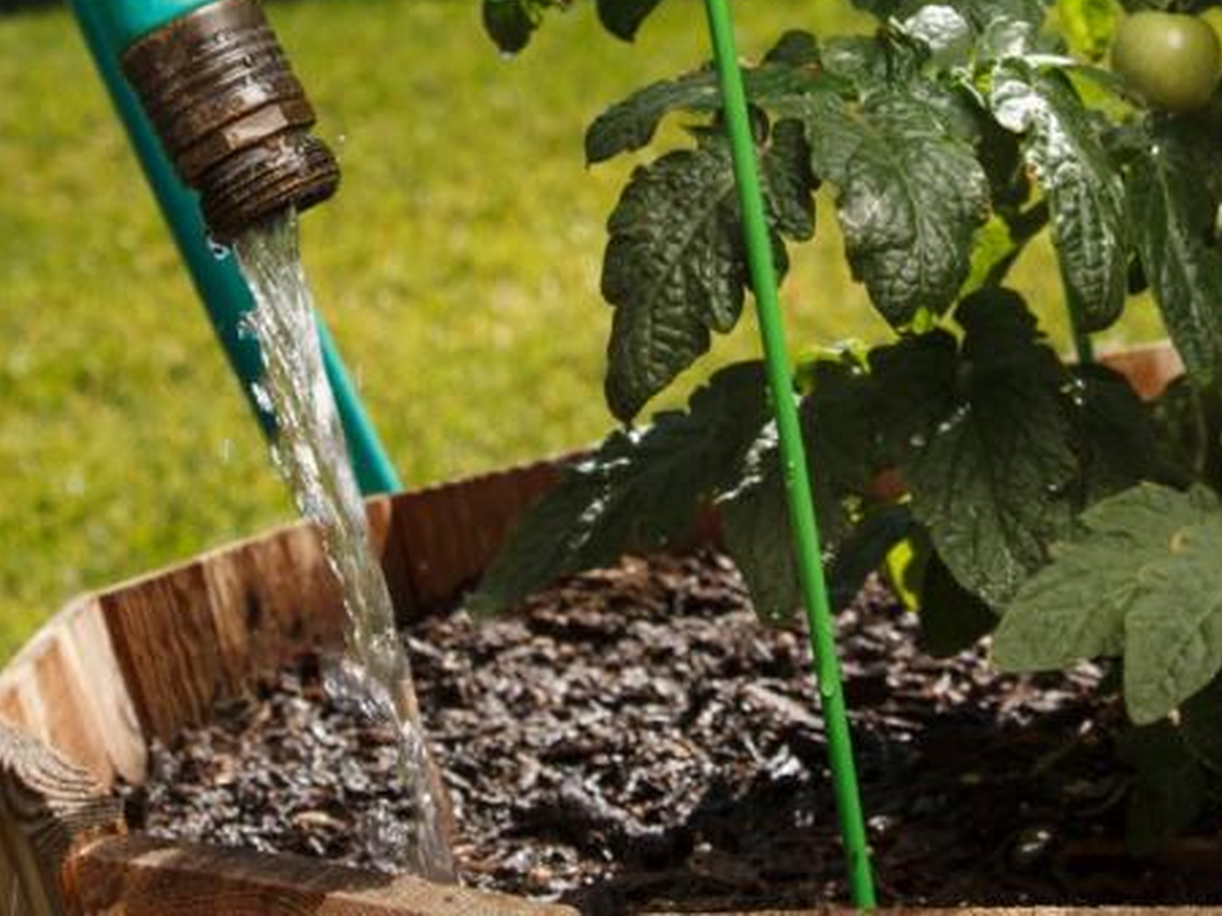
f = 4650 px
Q: How much distance lies between the stream of water @ 348,548 and the hose nozzle end @ 231,115, point to point? Roughly is fine.
A: Looks like 0.19 m.
Q: Give me the depth of the hose nozzle end. Roughly is fine.
A: Somewhere near 0.90 m.
Q: distance camera the stream of water
Roughly is fine.
A: About 1.06 m from the camera.
Q: distance camera point 1006,445
Roughly is fine.
A: It's about 1.05 m away.
Q: what depth is point 1098,575 at
Roughly is fine.
A: Around 1.00 m.
Q: What's the camera's distance to point 995,101? Roughly is fine.
A: It's 0.98 m away.
